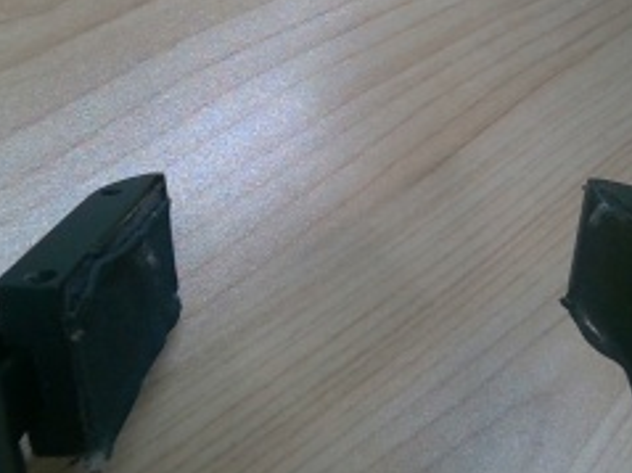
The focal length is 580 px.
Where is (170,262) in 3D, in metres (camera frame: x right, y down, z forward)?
(-0.023, 0.004, 0.094)

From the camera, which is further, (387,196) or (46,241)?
(387,196)

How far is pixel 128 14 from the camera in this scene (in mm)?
119

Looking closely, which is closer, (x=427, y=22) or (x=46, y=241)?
(x=46, y=241)

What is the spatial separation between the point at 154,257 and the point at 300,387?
39 mm

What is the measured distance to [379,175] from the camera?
12.6 cm

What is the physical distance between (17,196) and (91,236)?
0.039m

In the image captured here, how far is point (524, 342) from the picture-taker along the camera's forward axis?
0.124m

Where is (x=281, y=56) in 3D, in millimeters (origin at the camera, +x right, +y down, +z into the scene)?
(-8, -40, 128)

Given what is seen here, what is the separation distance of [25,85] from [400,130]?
0.254 ft

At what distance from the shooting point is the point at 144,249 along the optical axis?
8.0 cm

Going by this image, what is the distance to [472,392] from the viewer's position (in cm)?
11.7

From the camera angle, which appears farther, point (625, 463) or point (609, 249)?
point (625, 463)

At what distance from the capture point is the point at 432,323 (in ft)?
0.390

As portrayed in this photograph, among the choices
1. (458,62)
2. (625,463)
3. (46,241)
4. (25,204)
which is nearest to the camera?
(46,241)

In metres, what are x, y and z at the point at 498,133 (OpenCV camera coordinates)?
(0.046, -0.026, 0.140)

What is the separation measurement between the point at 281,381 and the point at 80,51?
7.5cm

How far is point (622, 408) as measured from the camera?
0.127 metres

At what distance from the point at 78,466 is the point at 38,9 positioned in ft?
0.281

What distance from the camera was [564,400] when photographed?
0.403ft

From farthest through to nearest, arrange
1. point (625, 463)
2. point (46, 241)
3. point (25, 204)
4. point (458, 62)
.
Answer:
point (458, 62) > point (625, 463) > point (25, 204) > point (46, 241)

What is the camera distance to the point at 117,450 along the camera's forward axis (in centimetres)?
9.5

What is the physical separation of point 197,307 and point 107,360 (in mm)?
34
